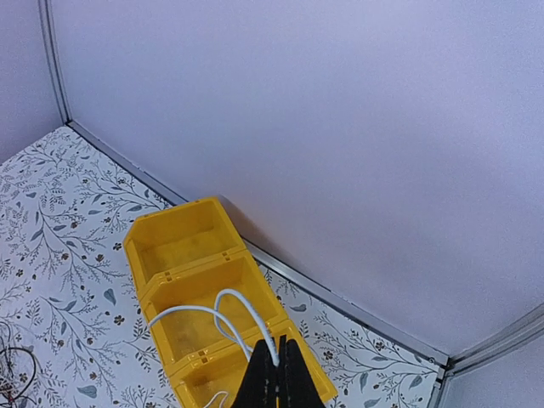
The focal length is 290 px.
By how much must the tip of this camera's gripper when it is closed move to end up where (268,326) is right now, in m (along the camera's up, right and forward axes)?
(-0.107, -0.008, 0.253)

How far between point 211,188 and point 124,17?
351mm

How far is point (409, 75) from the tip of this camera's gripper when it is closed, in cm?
25.8

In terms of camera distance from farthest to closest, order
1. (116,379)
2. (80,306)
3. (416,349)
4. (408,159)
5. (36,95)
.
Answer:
(36,95) > (416,349) > (80,306) > (116,379) > (408,159)

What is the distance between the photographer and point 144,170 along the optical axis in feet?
2.04

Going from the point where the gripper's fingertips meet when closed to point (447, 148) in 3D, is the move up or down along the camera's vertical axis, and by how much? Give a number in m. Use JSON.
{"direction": "up", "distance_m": 0.107}

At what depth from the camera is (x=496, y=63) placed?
0.594 feet

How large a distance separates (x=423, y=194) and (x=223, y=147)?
11.50 inches

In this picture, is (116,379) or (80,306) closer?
(116,379)

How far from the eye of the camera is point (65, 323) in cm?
35.1

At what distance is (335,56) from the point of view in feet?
0.88

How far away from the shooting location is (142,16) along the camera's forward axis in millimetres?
364

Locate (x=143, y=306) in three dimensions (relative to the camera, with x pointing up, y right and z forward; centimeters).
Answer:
(-15.0, -18.6, 36.9)

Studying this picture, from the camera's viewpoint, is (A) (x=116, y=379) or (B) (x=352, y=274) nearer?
(A) (x=116, y=379)

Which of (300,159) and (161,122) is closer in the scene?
(300,159)

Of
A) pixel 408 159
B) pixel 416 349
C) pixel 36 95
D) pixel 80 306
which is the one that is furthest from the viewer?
pixel 36 95

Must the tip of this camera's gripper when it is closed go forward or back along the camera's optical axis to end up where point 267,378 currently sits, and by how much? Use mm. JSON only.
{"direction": "back", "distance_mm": 24}

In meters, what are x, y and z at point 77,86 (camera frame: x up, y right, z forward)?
(0.307, -0.520, 0.608)

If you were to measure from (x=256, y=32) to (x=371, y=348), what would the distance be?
48.2 cm

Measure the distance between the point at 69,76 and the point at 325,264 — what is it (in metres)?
0.80

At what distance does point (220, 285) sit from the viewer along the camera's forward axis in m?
0.44

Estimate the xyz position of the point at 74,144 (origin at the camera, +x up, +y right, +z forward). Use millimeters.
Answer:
(152, -531, 638)

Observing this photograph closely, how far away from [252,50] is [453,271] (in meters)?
0.38

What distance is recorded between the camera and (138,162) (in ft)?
2.04

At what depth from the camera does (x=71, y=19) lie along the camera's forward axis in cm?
46.5

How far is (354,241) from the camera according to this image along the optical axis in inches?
15.70

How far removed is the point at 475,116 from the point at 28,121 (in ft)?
3.33
